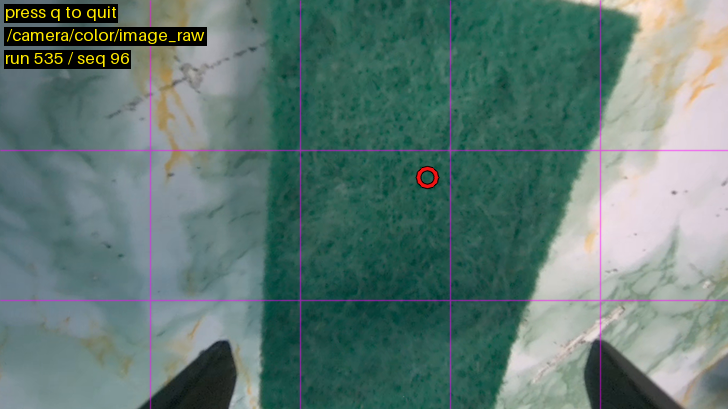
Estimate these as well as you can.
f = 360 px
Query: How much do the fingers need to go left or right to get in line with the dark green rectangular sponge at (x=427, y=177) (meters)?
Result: right: 0.006 m
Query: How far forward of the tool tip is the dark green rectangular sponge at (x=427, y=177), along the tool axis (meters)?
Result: approximately 0.010 m
